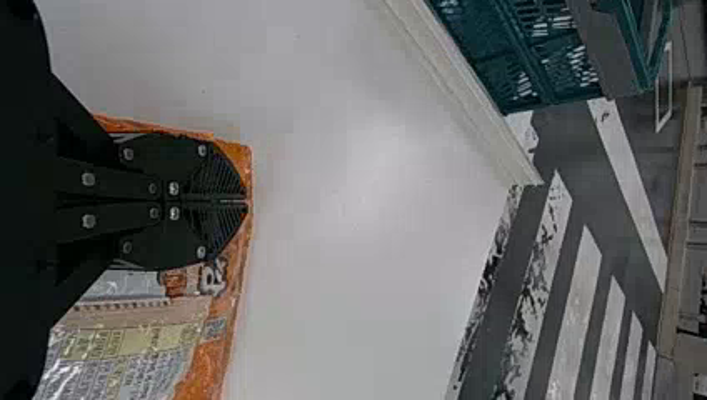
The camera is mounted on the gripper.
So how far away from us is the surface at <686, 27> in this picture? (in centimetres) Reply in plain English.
The camera sees the surface at <686, 27> at a depth of 580.3 centimetres.
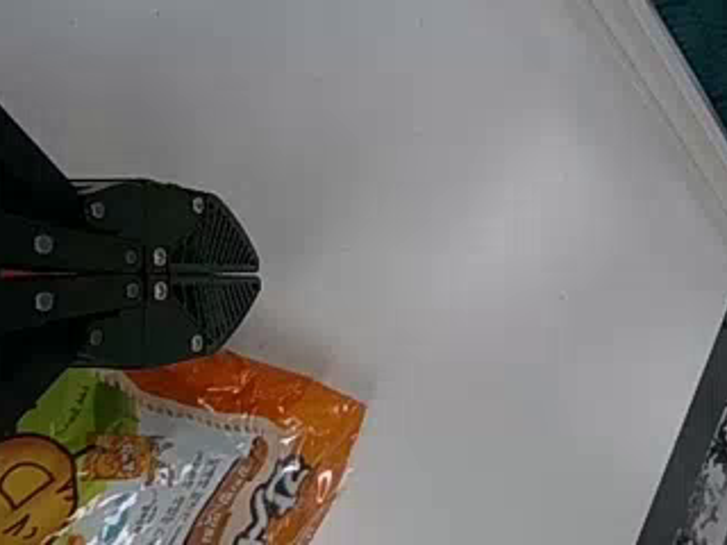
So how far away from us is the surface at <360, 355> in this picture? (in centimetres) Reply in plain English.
The camera sees the surface at <360, 355> at a depth of 27.1 centimetres.
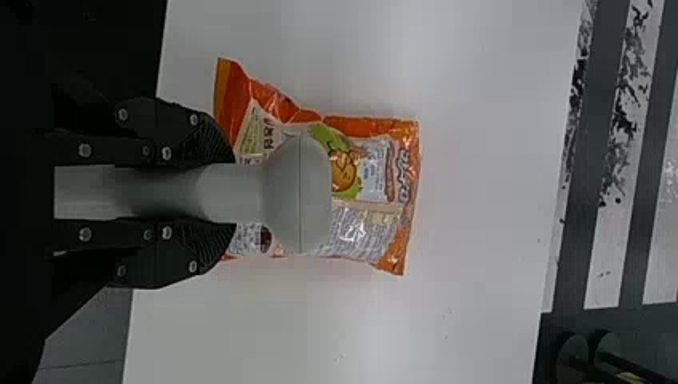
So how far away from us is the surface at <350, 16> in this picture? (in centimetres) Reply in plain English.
The camera sees the surface at <350, 16> at a depth of 37.5 centimetres.
